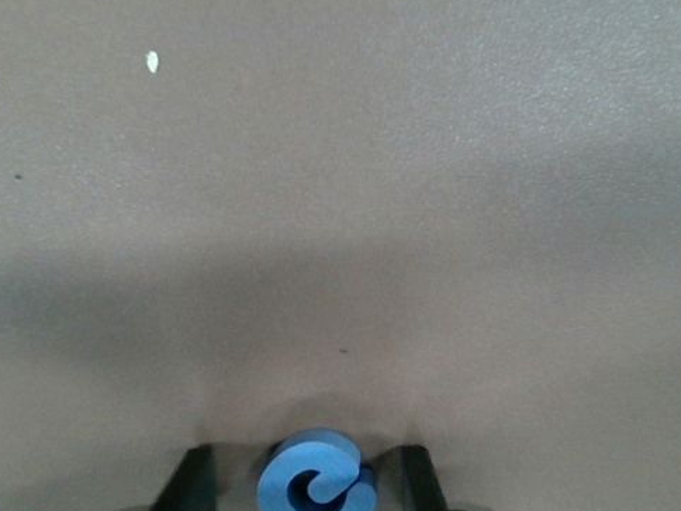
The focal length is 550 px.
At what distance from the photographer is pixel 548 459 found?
0.149 m

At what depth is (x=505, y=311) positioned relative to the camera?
0.475ft

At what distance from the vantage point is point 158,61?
0.141 metres

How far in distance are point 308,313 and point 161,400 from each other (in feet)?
0.161

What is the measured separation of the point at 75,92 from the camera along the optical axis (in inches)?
5.62

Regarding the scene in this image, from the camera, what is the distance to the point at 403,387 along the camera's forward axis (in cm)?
14.8

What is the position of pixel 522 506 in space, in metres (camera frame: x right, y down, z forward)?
(0.052, 0.071, 0.151)

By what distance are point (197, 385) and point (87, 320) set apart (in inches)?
1.38

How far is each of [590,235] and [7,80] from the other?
158mm

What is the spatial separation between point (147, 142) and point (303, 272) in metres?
0.053

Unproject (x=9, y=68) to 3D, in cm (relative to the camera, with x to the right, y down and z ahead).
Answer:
(-8.6, -4.9, 14.3)

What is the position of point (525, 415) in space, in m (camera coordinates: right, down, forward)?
(0.051, 0.044, 0.148)

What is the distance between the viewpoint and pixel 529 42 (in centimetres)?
13.7

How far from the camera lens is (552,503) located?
0.150m

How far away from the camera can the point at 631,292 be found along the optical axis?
0.143m

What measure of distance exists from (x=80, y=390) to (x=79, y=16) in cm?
10.0

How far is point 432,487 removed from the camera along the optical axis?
0.128 m

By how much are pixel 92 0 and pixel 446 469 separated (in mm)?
156
